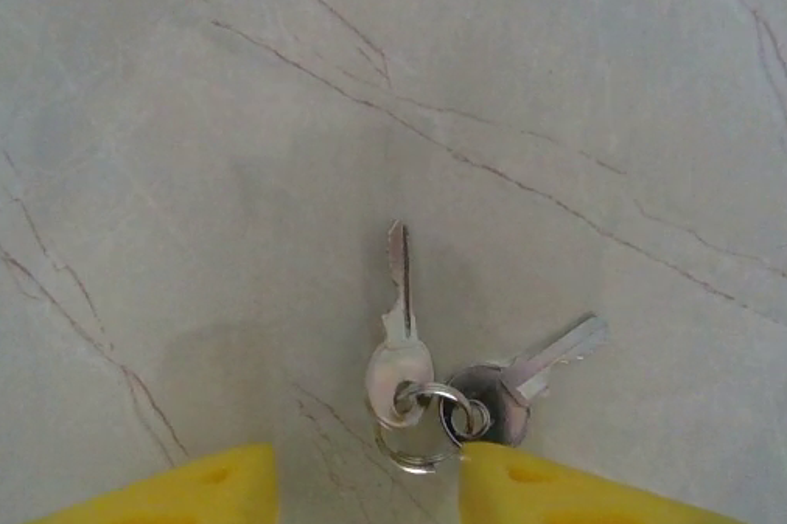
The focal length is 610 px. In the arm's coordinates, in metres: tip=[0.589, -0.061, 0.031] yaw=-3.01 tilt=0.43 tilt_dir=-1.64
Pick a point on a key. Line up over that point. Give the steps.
Key: at (403, 321)
Going straight down, the gripper lands at: (365, 466)
Offset right in the picture: about 0.006 m
Offset up in the picture: about 0.023 m
Picture right, in the arm's axes = (cos(yaw), sin(yaw)) = (cos(-3.01), sin(-3.01)) = (-0.991, -0.131)
Picture up, in the arm's axes = (-sin(yaw), cos(yaw)) = (0.131, -0.991)
Move = offset right * picture right + offset up * picture up = 0.006 * (-0.991, -0.131) + 0.023 * (0.131, -0.991) = (-0.003, -0.024) m
New position = tip + move = (0.589, -0.061) + (-0.003, -0.024) = (0.586, -0.085) m
Length of the move = sqrt((-0.003)^2 + (-0.024)^2) = 0.024 m
Lined up to begin with (within 0.02 m)? 0.024 >= 0.02, so no
